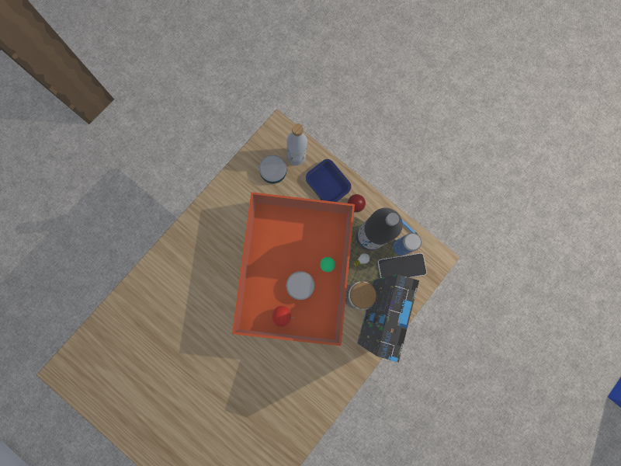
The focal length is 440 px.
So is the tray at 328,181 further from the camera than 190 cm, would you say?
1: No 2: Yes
1
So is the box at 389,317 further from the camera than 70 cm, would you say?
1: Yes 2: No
1
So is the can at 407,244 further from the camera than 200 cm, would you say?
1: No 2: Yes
1
